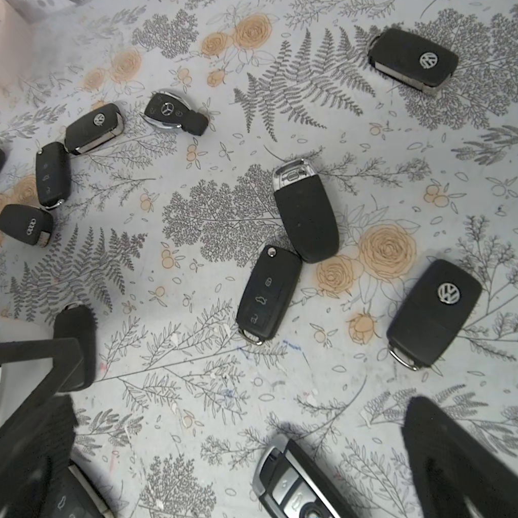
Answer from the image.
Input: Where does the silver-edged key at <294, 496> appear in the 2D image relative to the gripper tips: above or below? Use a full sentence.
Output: In the 2D image, the silver-edged key at <294, 496> is below the gripper tips.
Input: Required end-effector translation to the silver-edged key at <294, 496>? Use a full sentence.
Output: The end effector reaches the silver-edged key at <294, 496> with its fingertips after moving 0.034m right, 0.153m down and 0.058m forward.
